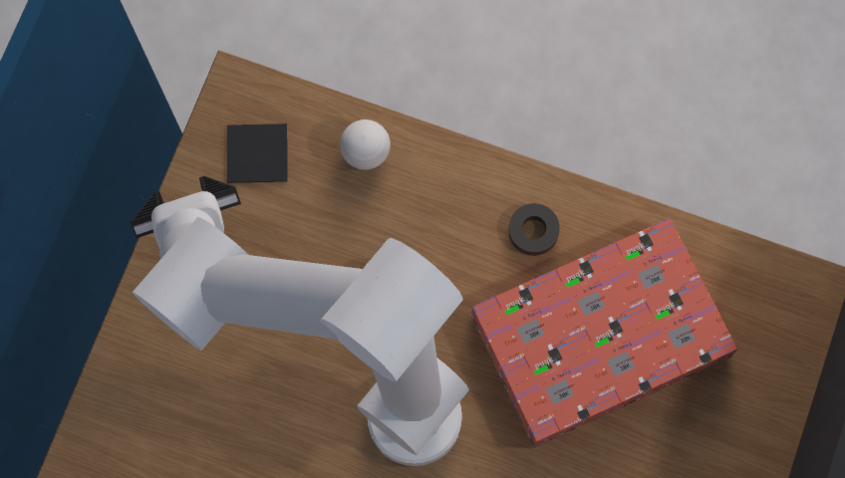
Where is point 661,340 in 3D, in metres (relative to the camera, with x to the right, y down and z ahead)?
(0.303, 0.129, 2.124)

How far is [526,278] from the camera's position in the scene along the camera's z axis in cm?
220.6

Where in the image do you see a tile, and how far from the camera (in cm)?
(257, 153), 224.8 cm

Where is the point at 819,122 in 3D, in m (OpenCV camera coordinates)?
(0.738, -0.216, 3.106)

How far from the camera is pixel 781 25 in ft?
10.354

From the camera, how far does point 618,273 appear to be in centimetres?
214.7

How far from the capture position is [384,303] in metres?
1.525

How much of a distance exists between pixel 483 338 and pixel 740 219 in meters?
1.043

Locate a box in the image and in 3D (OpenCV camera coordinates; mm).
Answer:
[602,332], at (229, 119, 2127)

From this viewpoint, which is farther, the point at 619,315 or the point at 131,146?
the point at 131,146

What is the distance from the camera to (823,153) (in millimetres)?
3090

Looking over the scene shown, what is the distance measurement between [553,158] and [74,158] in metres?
1.062

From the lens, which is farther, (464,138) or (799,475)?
(464,138)

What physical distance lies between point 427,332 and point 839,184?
1.719 meters

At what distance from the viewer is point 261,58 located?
3148 millimetres

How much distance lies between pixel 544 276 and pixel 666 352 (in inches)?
7.16

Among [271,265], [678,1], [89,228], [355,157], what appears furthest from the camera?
[678,1]

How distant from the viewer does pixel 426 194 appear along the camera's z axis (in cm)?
223.7

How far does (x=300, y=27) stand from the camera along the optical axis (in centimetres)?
316.4
